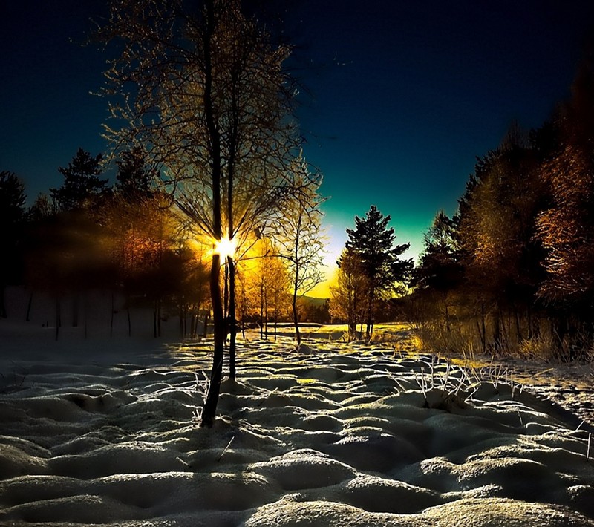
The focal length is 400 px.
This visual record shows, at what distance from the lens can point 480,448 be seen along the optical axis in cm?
318

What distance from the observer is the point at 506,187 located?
1623 centimetres

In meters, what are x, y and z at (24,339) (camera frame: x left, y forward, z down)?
(12.85, 18.95, 3.58)

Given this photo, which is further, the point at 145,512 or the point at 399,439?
the point at 399,439

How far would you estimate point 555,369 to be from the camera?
7477mm

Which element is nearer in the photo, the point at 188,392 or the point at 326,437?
the point at 326,437

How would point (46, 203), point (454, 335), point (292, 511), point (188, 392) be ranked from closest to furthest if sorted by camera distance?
point (292, 511) → point (188, 392) → point (454, 335) → point (46, 203)

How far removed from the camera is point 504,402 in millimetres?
4773

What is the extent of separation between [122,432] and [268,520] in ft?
7.26

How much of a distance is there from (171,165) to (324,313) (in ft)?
166

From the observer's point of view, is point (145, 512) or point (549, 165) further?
point (549, 165)

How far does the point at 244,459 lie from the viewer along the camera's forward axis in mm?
3000

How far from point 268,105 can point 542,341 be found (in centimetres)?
998

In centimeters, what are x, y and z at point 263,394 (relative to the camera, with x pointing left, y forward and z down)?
(43, 507, 165)

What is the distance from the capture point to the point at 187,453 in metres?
3.07

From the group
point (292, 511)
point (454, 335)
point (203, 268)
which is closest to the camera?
point (292, 511)

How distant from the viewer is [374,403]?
4547 millimetres

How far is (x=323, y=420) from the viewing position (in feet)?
13.2

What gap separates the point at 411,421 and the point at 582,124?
1004 centimetres

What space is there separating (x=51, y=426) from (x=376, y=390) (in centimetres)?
381

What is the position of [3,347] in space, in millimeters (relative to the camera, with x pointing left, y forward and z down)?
(10673, 14633, 3036)

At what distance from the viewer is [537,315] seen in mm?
15531

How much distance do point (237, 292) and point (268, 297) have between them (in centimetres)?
687
